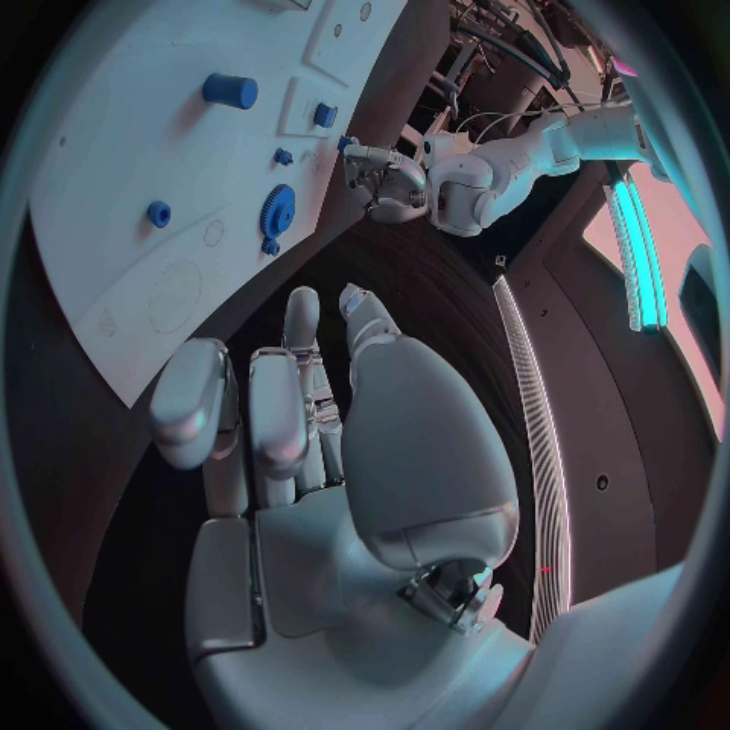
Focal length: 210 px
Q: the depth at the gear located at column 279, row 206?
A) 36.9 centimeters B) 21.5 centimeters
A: B
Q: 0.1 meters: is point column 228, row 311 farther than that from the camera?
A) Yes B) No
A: A
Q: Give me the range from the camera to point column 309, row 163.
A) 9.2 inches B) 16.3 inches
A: A
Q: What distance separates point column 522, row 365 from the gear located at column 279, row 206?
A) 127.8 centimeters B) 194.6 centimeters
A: B
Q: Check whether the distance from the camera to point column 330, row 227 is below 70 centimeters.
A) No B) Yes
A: B
